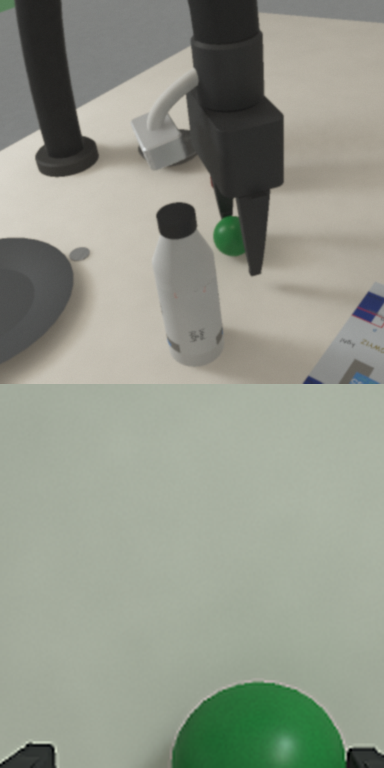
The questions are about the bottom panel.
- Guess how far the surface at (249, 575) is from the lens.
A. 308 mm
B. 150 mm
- B
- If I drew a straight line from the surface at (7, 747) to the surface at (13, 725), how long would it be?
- 7 mm
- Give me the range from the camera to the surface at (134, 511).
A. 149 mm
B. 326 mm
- A
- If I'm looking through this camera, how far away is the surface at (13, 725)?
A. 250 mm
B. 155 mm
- B
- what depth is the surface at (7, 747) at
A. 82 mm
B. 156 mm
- B
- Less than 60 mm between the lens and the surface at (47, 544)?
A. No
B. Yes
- A
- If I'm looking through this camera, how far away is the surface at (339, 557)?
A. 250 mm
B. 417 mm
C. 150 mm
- C
